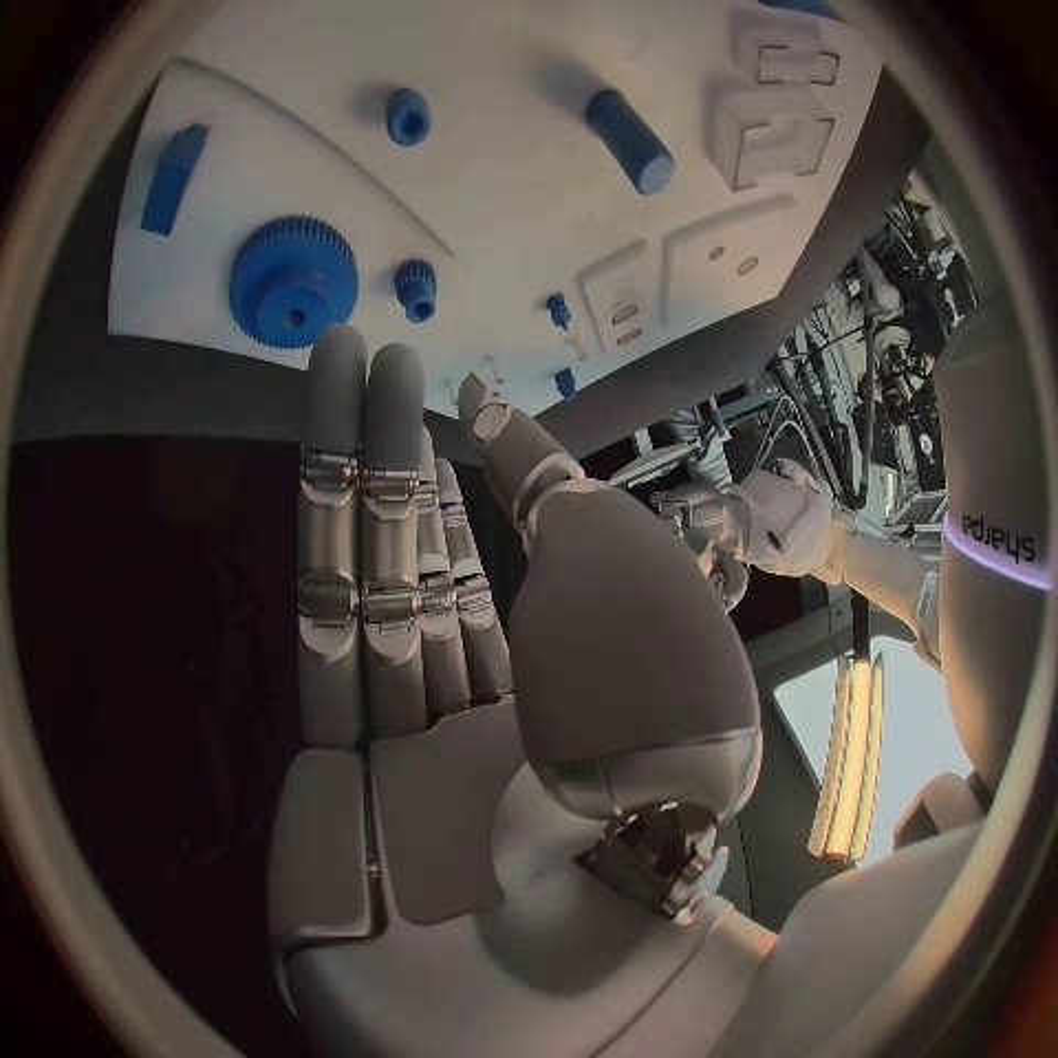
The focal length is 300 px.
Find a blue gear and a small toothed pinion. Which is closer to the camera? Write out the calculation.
Blue gear: pixel (292, 281), depth ≈ 7.9 cm
Small toothed pinion: pixel (413, 285), depth ≈ 12.0 cm
Depths: 7.9 < 12.0
Closer: blue gear
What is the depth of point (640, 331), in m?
0.24
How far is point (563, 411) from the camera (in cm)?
39.2
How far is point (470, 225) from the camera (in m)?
0.11
